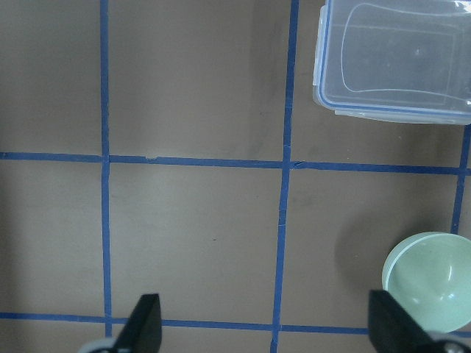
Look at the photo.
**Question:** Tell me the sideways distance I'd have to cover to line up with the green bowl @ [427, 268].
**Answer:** The side offset from the fingertips to the green bowl @ [427, 268] works out to 0.255m right.

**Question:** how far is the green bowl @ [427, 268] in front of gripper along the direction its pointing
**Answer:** Looking down the gripper's axis, the fingertips are behind the green bowl @ [427, 268] by 0.310m.

